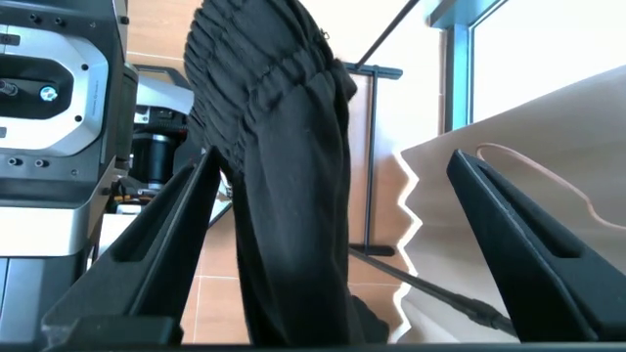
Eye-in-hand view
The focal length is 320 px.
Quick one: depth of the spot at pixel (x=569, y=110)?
Looks like 62.3 cm.
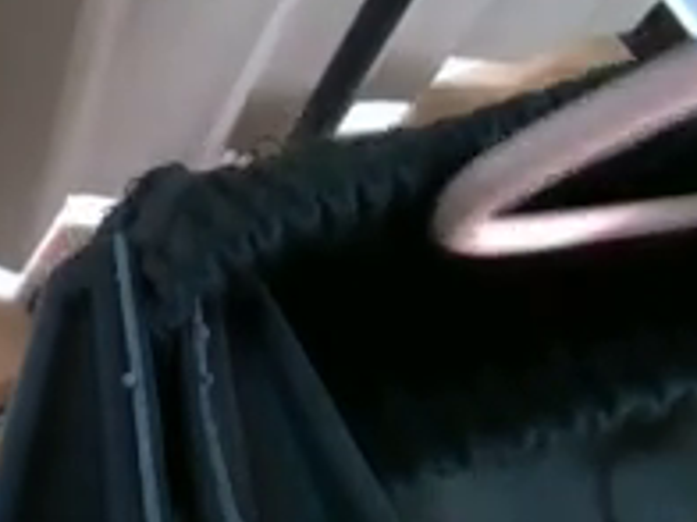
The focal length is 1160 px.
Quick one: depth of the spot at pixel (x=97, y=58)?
Looks like 93.8 cm.
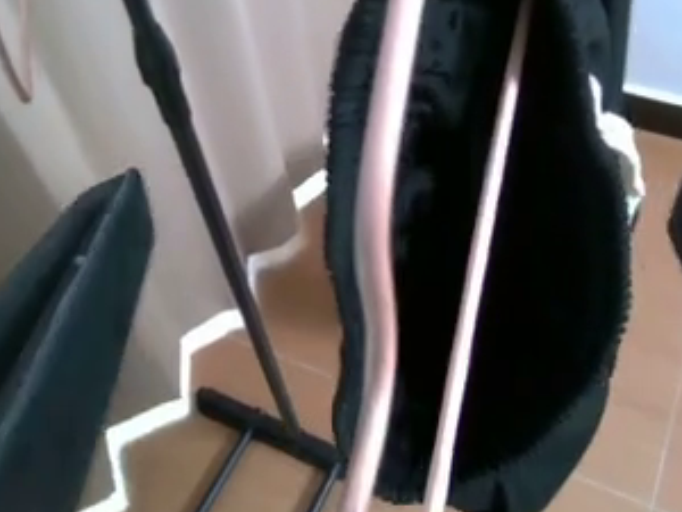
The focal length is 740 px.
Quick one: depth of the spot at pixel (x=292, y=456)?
Looks like 123.4 cm.
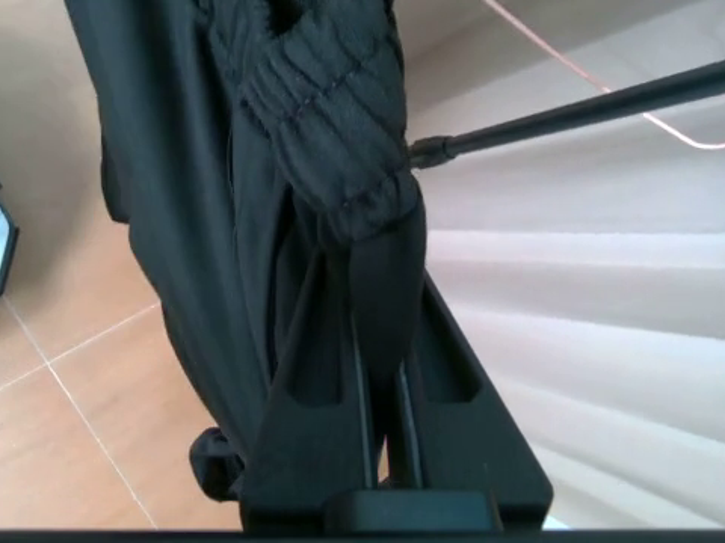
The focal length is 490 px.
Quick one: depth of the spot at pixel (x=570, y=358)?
Looks like 84.6 cm.
